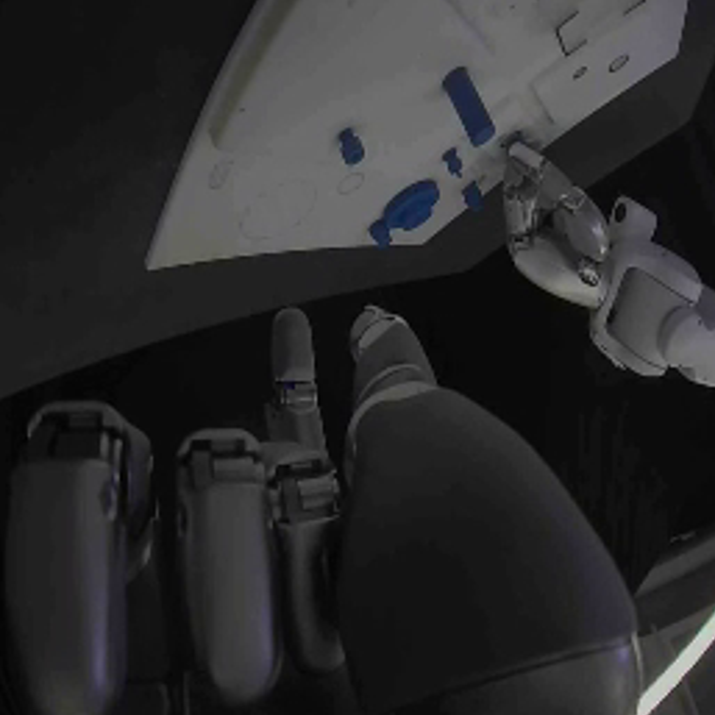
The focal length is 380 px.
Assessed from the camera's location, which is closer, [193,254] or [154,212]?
[154,212]

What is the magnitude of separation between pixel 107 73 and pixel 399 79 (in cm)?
14.2

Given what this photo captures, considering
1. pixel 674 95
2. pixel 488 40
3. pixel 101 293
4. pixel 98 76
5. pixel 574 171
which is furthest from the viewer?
pixel 574 171

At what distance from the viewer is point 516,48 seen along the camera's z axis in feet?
0.684

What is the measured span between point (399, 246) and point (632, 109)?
36.2 cm

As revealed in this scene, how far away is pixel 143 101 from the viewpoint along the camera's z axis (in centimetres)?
14.3

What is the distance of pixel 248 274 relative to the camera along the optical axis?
13.77 inches

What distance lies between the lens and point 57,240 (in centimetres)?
17.3

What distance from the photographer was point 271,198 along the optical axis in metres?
0.253

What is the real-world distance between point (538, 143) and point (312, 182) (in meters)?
0.266

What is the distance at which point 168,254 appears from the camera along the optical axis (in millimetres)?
243

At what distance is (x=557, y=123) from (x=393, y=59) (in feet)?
0.863

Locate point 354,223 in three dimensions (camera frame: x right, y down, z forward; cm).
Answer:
(-0.3, -10.4, 35.7)

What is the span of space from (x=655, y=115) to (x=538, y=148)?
27.2 cm

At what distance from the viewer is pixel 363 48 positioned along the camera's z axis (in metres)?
0.156

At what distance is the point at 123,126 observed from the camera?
0.147 m

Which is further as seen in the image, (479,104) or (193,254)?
(193,254)

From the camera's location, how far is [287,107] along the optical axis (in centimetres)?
16.7

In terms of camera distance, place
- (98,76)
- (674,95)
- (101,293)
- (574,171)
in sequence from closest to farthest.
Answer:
(98,76) < (101,293) < (674,95) < (574,171)

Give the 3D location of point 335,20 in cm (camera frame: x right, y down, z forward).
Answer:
(-1.0, -11.4, 13.5)

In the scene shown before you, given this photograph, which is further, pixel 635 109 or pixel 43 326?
pixel 635 109

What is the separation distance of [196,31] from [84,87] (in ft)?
0.163

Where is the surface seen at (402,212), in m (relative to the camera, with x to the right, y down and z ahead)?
(0.042, -0.112, 0.352)
